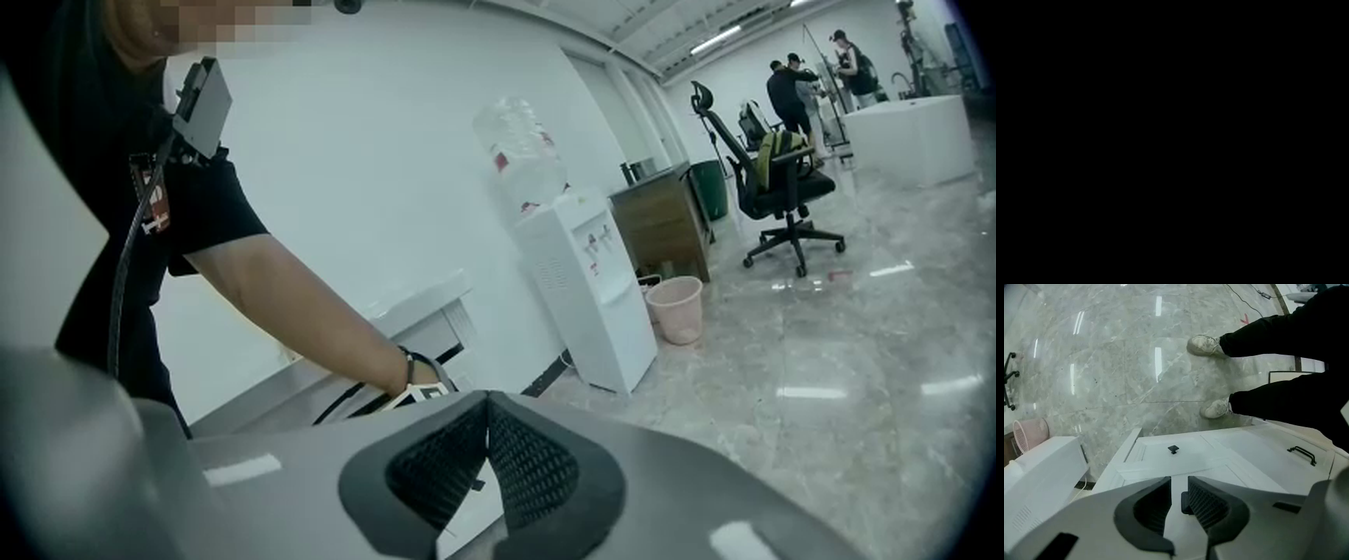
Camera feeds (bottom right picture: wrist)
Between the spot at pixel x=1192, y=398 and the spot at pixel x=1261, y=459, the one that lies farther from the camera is the spot at pixel x=1192, y=398.
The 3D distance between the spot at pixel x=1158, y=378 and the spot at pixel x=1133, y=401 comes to 20.1 cm.
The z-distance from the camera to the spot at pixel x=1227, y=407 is 55.4 cm.
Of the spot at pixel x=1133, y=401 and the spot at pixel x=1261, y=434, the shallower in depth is the spot at pixel x=1261, y=434.
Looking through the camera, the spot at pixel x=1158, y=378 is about 55.9 cm away.
